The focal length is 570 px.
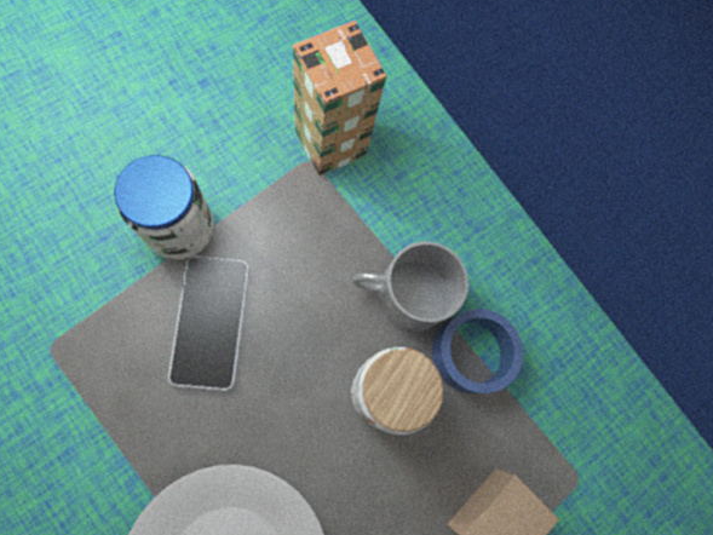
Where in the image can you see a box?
(502, 517)

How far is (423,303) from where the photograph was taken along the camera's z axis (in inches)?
27.86

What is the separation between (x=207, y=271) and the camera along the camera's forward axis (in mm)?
687

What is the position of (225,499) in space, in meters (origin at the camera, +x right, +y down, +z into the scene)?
(-0.145, 0.257, 0.632)

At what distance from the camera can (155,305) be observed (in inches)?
26.77

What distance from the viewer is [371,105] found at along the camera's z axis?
0.61 meters

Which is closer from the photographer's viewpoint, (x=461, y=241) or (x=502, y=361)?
(x=502, y=361)

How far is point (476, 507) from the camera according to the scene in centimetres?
62.6

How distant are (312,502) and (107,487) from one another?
22.9 cm

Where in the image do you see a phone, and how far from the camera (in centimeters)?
(210, 323), 67.3 centimeters

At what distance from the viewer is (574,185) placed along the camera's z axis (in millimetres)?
1454

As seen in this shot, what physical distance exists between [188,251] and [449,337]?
1.056 ft

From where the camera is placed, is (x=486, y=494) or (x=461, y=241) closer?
(x=486, y=494)

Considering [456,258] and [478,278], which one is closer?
[456,258]

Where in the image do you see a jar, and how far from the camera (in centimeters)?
[397, 391], 57.5 centimeters

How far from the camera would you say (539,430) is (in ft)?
2.26

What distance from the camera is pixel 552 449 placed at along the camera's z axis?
686mm

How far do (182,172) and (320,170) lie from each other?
0.620 feet

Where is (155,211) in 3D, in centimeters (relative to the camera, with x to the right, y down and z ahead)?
(-20.4, -5.7, 57.5)

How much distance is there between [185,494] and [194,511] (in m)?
0.02

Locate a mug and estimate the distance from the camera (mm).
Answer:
(419, 286), 712 mm
